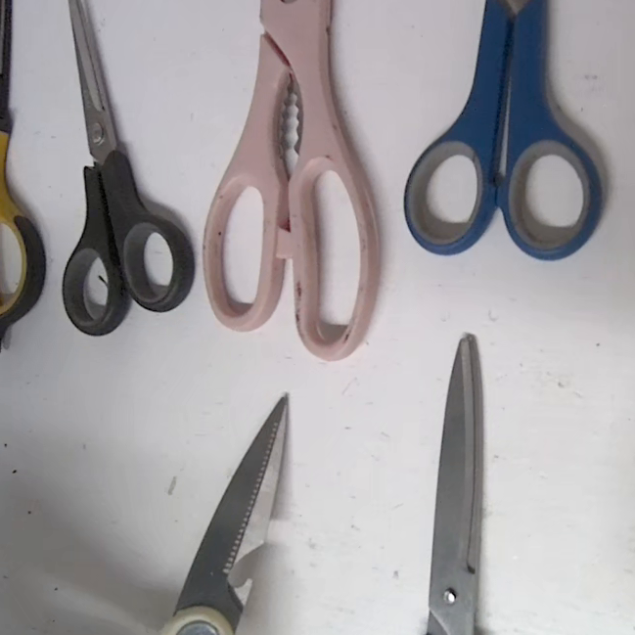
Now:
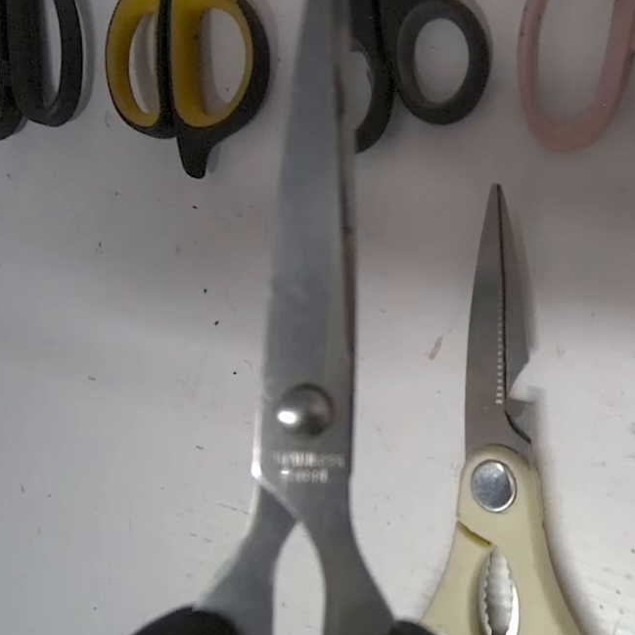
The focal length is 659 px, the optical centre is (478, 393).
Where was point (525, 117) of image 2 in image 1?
[215, 306]
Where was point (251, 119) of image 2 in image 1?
[32, 308]
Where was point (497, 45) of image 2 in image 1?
[195, 252]
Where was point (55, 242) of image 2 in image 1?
out of view
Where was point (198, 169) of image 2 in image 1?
out of view
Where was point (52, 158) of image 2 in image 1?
out of view
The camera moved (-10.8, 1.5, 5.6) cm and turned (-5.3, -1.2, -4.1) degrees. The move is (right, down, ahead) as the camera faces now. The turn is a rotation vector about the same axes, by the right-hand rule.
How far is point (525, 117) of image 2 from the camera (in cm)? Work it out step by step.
Match in image 1: (215, 306)
Lens distortion: small, but non-square pixels can throw off triangulation
Depth by eye: about 20.1 cm
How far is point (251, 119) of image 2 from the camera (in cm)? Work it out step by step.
Match in image 1: (32, 308)
Lens distortion: small, but non-square pixels can throw off triangulation
Depth by eye: about 23.8 cm
